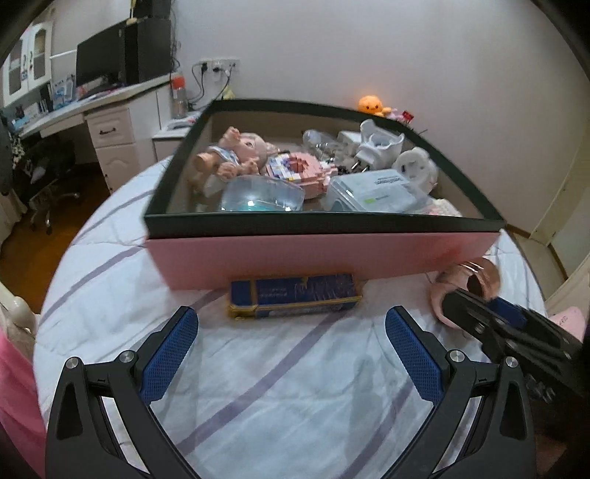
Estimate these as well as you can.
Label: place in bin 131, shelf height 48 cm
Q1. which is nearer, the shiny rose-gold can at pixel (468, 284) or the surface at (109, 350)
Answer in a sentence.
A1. In the depth comparison of the shiny rose-gold can at pixel (468, 284) and the surface at (109, 350), the closer one is the surface at (109, 350).

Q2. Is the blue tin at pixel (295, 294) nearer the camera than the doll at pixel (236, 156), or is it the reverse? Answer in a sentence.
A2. Weighing the blue tin at pixel (295, 294) against the doll at pixel (236, 156) for camera distance, the nearer is the blue tin.

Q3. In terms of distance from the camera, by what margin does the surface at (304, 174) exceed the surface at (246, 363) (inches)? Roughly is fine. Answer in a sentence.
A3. The front-to-back separation from the surface at (246, 363) back to the surface at (304, 174) is 3 inches.

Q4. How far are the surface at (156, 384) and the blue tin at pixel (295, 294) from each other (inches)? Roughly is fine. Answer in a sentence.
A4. Measured point to point, the surface at (156, 384) and the blue tin at pixel (295, 294) are 3 inches apart.

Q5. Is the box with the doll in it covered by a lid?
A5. No, the box is open at the top.

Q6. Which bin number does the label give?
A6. Bin 131

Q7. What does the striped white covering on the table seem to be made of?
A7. Fabric or thin plastic sheeting

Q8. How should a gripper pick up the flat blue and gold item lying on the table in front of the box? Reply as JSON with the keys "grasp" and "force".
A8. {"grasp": "close the jaws across its short side, near the middle", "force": "gentle"}

